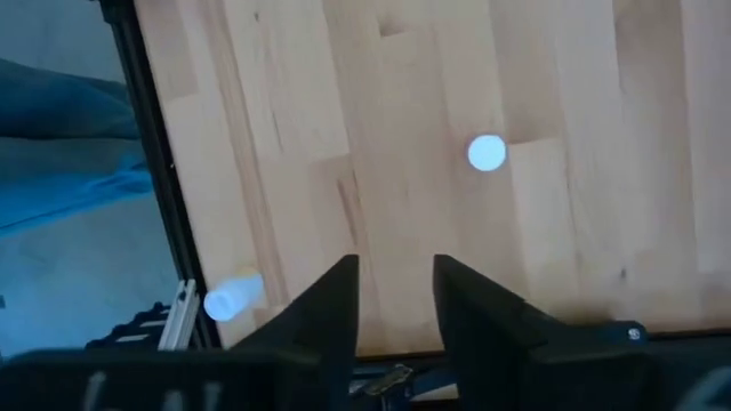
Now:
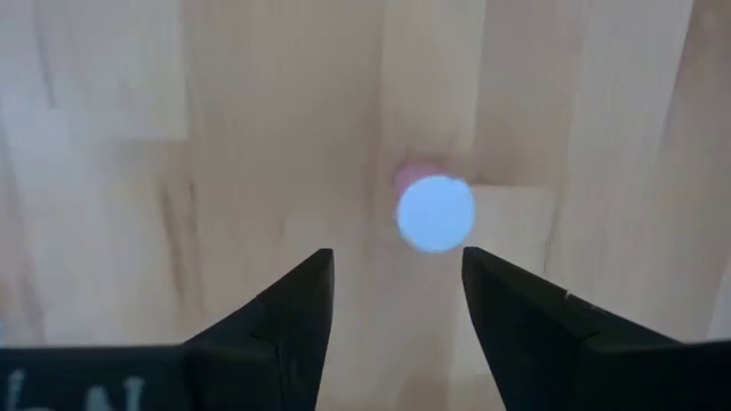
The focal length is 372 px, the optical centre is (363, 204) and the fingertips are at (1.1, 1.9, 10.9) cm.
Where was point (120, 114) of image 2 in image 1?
[315, 147]
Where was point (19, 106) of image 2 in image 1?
[267, 155]
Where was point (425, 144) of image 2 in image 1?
[477, 126]
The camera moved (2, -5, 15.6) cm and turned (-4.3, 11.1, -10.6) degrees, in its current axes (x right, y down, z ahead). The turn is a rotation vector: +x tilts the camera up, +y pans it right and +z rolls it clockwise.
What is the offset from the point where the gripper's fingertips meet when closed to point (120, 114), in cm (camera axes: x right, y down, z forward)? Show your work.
In image 1: (315, 147)
Lens distortion: small
Without the rotation = (315, 147) rotated by (4.3, -11.1, 10.6) degrees = (253, 100)
Shift in x = 253 - 120 = 133 px
Pixels from centre = 253 - 363 = -110 px
Depth = (focal length * move right - pixels from centre * move ahead) / shift = (372 * 2 - (-110) * 15.6) / 133 = (744 - (-1716)) / 133 = 2460 / 133 = 18.5 cm
Right of the camera = (x - centre x) * depth / focal length = (120 - 363) * 18.5 / 372 = -12.1 cm
Down from the camera = (y - centre y) * depth / focal length = (114 - 204) * 18.5 / 372 = -4.5 cm
Offset = (right, down, depth) - fingertips = (-12.1, -4.5, 18.5) - (1.1, 1.9, 10.9) = (-13.2, -6.4, 7.6) cm
Would closing now pinch that exact spot? no
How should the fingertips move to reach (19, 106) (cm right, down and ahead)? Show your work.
In image 1: (267, 155)
Lens distortion: small
Without the rotation = (267, 155) rotated by (4.3, -11.1, 10.6) degrees = (198, 96)
Shift in x = 198 - 19 = 179 px
Pixels from centre = 198 - 363 = -165 px
Depth = (focal length * move right - pixels from centre * move ahead) / shift = (372 * 2 - (-165) * 15.6) / 179 = (744 - (-2574)) / 179 = 3318 / 179 = 18.5 cm
Right of the camera ≈ -17.3 cm
Down from the camera ≈ -4.9 cm
Offset = (right, down, depth) - fingertips = (-17.3, -4.9, 18.5) - (1.1, 1.9, 10.9) = (-18.4, -6.8, 7.6) cm
Would closing now pinch that exact spot? no
